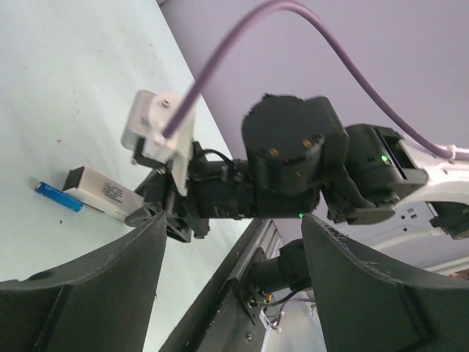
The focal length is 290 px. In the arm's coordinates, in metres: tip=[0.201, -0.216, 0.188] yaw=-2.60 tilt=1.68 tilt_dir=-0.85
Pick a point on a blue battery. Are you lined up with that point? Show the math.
Blue battery: pixel (47, 191)
Where the gripper would land if it went straight down: (20, 307)
Offset right in the image ≈ -0.036 m, after correcting for the viewing angle (in raw pixels, the point is right of the landing spot)
Offset up in the image ≈ 0.093 m
Image right, in the arm's axes = (cos(yaw), sin(yaw)) = (cos(-2.60), sin(-2.60)) = (-0.857, -0.516)
Image up, in the arm's axes = (-sin(yaw), cos(yaw)) = (0.516, -0.857)
Move = offset right × image right + offset up × image up = -0.036 × (-0.857, -0.516) + 0.093 × (0.516, -0.857) = (0.079, -0.061) m
Target = tip + move = (0.201, -0.216) + (0.079, -0.061) = (0.280, -0.277) m
Length of the move = √(0.079² + (-0.061)²) = 0.100 m
Lined up (within 0.02 m)? 0.100 ≥ 0.02, so no
